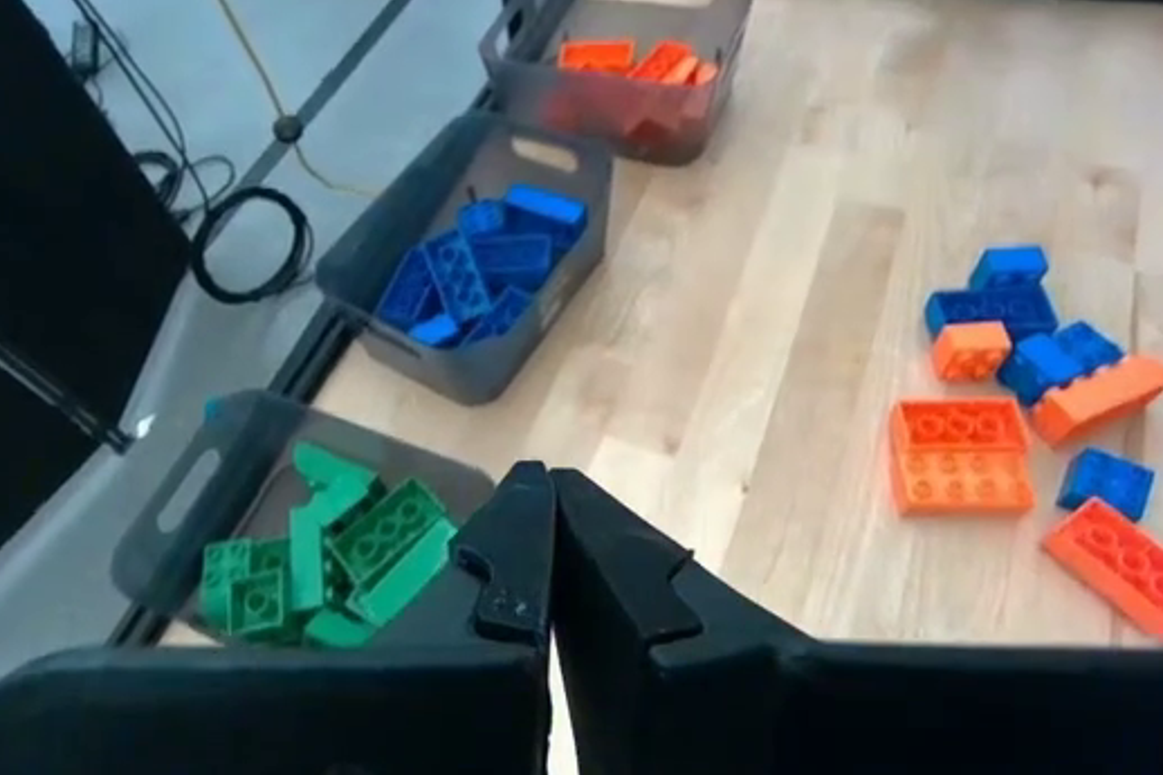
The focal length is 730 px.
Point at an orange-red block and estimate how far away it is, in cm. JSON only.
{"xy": [1112, 555], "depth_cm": 37.4}
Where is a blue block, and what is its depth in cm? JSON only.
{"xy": [1107, 477], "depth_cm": 39.2}
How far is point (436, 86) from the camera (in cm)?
208.4
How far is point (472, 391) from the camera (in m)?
0.491
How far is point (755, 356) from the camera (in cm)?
49.2
